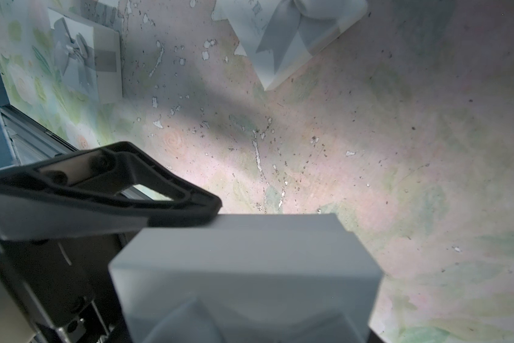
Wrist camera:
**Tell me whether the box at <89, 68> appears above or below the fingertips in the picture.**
above

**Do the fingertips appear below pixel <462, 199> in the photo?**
yes

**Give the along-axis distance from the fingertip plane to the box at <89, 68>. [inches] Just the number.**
7.8

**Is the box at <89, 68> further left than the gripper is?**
yes

